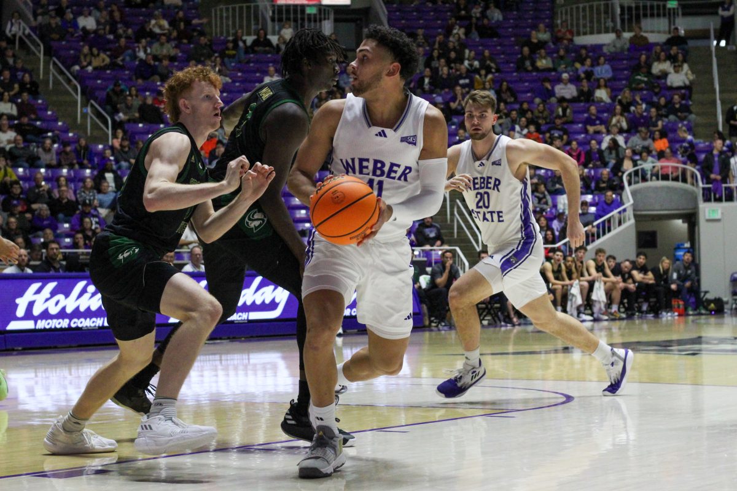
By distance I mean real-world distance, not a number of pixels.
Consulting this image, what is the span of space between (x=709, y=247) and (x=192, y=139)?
716 inches

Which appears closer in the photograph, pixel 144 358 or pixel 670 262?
pixel 144 358

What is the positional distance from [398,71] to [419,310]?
11078mm

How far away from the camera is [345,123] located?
178 inches

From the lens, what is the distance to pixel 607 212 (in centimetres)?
2048

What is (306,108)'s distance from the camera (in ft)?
16.4

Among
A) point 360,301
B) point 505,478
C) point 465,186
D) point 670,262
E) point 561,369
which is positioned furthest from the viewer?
point 670,262

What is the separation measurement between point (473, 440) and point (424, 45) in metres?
21.7

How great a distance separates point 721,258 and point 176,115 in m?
18.3

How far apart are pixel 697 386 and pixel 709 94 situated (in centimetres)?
2095

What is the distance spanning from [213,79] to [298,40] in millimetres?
609

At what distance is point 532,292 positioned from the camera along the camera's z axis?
21.5 feet

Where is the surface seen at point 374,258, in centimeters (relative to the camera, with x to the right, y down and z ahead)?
(3, 6, 445)

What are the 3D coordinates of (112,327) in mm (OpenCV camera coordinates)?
(-1209, 387, 4512)

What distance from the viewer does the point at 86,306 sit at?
40.5 feet

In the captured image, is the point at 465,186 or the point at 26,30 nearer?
the point at 465,186

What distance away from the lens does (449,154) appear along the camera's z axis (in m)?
7.00

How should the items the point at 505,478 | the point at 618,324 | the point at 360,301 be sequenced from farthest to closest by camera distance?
1. the point at 618,324
2. the point at 360,301
3. the point at 505,478

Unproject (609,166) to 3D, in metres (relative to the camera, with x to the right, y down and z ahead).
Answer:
(5.40, -1.77, 21.44)

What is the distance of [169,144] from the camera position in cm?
432

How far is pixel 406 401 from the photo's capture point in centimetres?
623

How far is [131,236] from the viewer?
4414 mm

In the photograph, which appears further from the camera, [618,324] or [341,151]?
[618,324]
